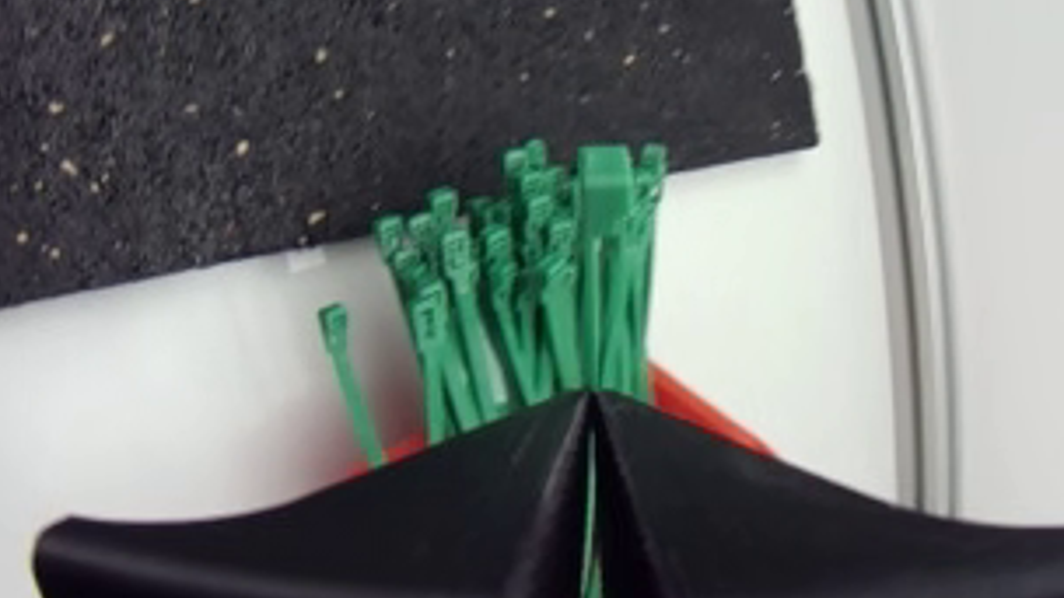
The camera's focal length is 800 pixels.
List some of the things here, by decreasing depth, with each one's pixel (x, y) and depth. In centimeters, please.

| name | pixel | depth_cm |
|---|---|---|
| green zip tie | [652, 180] | 28.3 |
| green zip tie | [432, 340] | 22.9 |
| green zip tie | [334, 323] | 22.5 |

